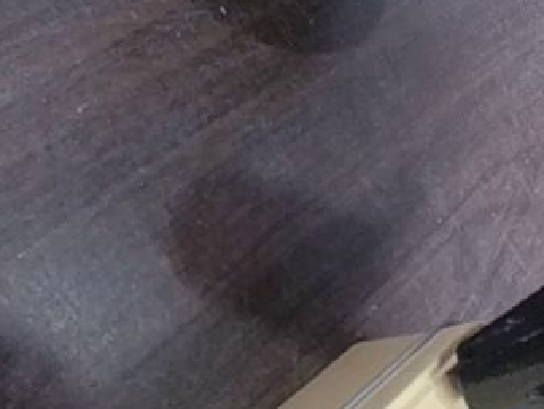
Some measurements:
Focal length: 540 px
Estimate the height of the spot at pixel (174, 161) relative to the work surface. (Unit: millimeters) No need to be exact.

0 millimeters.

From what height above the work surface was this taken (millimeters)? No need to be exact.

143 millimeters.

